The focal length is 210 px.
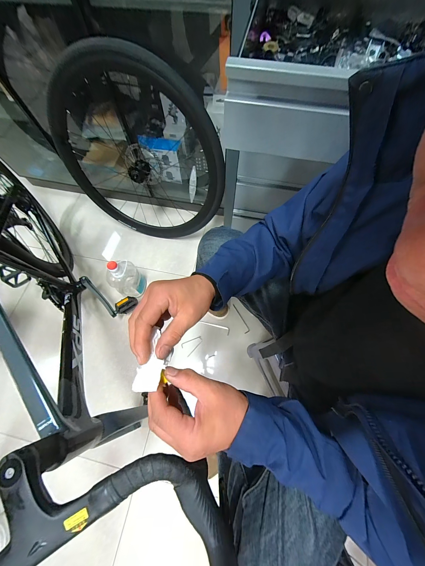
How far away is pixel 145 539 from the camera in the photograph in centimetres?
82.5

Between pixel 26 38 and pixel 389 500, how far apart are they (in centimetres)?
304.4

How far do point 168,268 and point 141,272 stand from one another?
5.18 inches

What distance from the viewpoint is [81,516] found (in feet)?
0.933

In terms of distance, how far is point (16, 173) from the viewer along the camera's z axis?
1.078 meters

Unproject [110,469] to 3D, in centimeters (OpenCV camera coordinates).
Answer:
(-35.7, 65.3, 72.9)

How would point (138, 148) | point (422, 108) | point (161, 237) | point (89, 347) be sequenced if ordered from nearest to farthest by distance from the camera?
1. point (422, 108)
2. point (138, 148)
3. point (89, 347)
4. point (161, 237)

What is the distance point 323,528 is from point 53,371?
110.0cm

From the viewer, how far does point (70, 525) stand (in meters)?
0.279

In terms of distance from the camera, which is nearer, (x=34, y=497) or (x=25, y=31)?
(x=34, y=497)

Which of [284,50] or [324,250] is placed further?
[284,50]

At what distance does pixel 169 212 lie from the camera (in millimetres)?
1149

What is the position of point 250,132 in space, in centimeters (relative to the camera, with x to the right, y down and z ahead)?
(5.9, -23.3, 32.2)

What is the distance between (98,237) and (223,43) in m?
0.937

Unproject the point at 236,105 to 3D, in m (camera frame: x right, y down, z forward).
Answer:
(0.034, -0.249, 0.292)

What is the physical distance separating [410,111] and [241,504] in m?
0.591

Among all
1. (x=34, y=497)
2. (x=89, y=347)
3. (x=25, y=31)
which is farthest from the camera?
(x=25, y=31)

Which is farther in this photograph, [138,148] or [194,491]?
[138,148]

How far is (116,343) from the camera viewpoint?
886mm

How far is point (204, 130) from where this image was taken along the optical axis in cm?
68.0

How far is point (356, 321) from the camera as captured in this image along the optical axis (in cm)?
23.7

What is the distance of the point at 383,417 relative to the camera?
0.627ft

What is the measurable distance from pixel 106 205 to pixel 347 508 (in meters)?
1.187
